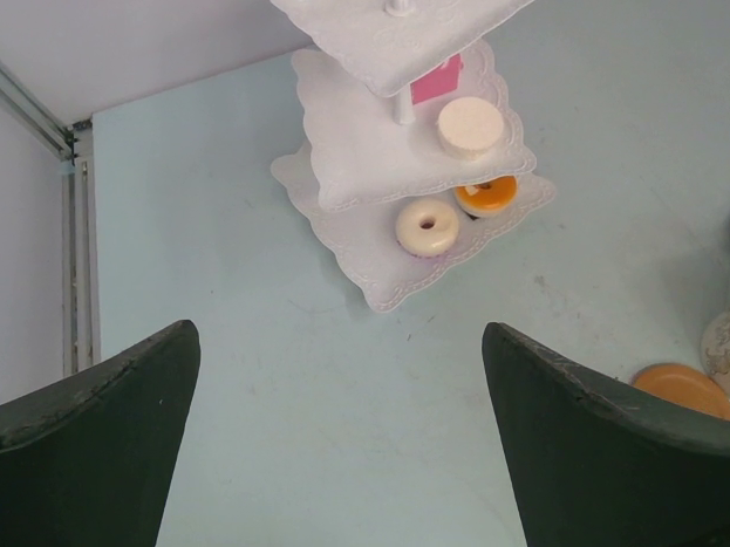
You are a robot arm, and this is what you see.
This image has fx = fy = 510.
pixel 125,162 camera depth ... 67.4 cm
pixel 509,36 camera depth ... 67.9 cm
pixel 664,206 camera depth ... 56.1 cm
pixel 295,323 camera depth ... 55.6 cm
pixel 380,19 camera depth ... 36.4 cm
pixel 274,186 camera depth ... 62.8 cm
